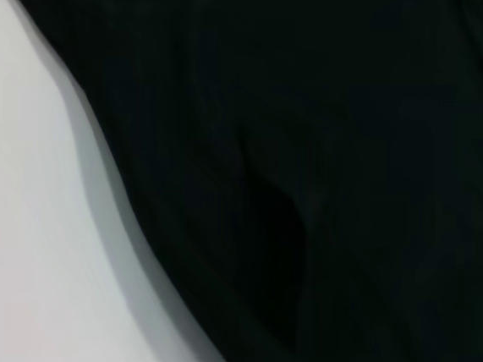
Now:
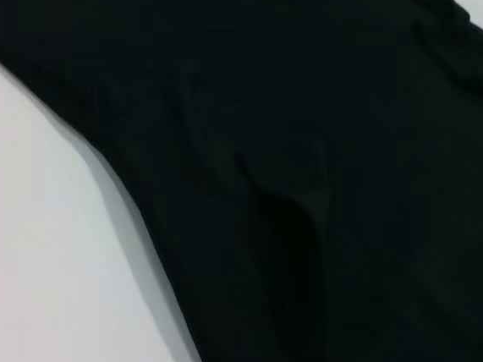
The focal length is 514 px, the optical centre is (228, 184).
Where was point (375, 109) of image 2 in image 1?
[394, 89]
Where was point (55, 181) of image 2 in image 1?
[25, 119]
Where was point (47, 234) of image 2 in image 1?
[6, 187]
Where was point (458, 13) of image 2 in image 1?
out of view
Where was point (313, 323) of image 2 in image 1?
[279, 339]
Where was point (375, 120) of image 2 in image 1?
[390, 103]
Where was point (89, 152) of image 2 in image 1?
[70, 87]
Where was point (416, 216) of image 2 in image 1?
[408, 226]
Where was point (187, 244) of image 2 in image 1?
[163, 225]
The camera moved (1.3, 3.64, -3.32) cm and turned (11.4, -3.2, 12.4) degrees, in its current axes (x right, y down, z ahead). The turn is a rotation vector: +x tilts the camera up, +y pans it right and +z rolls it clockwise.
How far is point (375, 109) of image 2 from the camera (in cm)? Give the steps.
In image 1: (394, 89)
Lens distortion: small
With the camera's turn undone = (394, 89) rotated by (-11.4, 3.2, -12.4) degrees = (408, 155)
Disparity in y = 155 - 109 = 46 px
Pixels from centre = 155 - 184 = -29 px
Depth = (focal length * move down - pixels from centre * move ahead) / disparity = (514 * 3.64 - (-29) * (-3.32)) / 46 = (1870.96 - 96.28) / 46 = 1774.68 / 46 = 38.6 cm
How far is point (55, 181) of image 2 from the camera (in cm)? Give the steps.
In image 1: (25, 119)
Lens distortion: small
With the camera's turn undone = (25, 119) rotated by (-11.4, 3.2, -12.4) degrees = (59, 262)
Disparity in y = 262 - 181 = 81 px
Pixels from centre = 262 - 184 = 78 px
Depth = (focal length * move down - pixels from centre * move ahead) / disparity = (514 * 3.64 - 78 * (-3.32)) / 81 = (1870.96 - (-258.96)) / 81 = 2129.92 / 81 = 26.3 cm
